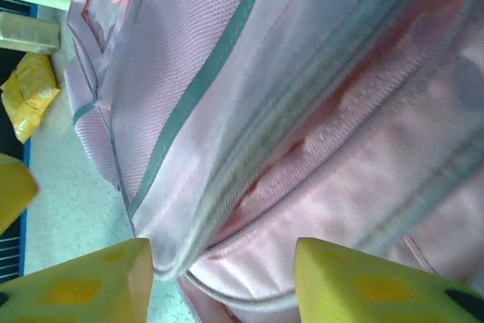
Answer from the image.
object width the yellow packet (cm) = 10.7
